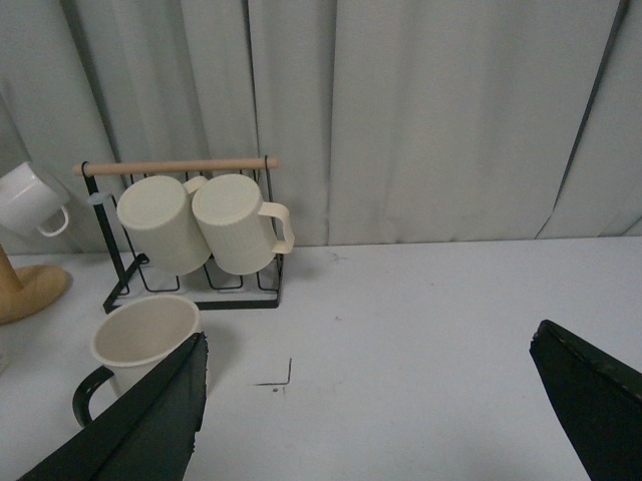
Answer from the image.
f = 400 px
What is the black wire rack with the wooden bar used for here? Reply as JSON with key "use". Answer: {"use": "holding mugs"}
Tell me the distance between the camera and the cup at pixel (144,336). Tell me briefly. Answer: 39.8 centimetres from the camera.
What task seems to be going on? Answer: Placing mugs on a rack
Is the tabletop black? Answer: No, the tabletop is white.
